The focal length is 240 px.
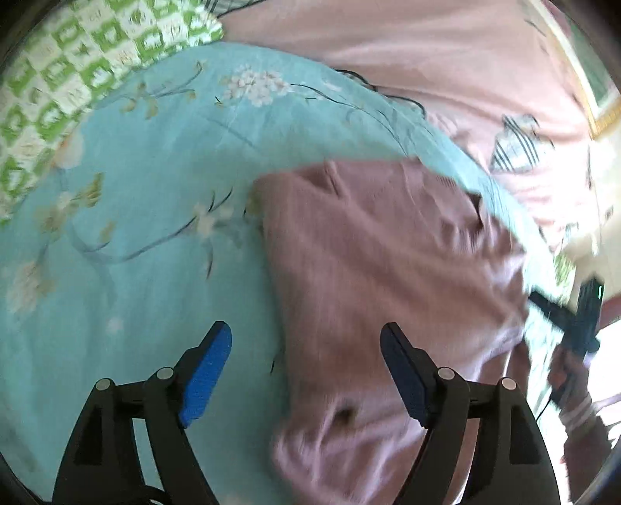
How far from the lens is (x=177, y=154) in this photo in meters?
0.177

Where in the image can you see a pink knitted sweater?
(380, 248)

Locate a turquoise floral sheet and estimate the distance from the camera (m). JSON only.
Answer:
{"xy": [146, 232], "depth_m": 0.155}

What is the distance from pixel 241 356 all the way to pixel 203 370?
87 mm

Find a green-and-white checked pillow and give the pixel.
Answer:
[58, 78]

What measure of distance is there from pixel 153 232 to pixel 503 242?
0.485 m

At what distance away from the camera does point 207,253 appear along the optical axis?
171 millimetres

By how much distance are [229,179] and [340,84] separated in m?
0.226

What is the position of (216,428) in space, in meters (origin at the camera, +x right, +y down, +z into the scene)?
(-0.065, 0.121, 0.130)

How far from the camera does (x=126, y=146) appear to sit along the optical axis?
0.159 metres

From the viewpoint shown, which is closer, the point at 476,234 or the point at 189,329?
the point at 189,329

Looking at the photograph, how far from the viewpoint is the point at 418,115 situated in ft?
1.056

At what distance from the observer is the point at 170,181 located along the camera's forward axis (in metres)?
0.171

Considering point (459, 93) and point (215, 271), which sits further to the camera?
point (459, 93)

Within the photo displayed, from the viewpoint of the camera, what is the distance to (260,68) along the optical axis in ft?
0.741

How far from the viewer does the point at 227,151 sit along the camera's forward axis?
0.634 feet

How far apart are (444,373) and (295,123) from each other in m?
0.249

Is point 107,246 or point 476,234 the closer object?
point 107,246

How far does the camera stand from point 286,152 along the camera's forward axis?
0.698ft

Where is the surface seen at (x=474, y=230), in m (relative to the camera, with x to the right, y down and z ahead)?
(0.243, -0.042, 0.281)
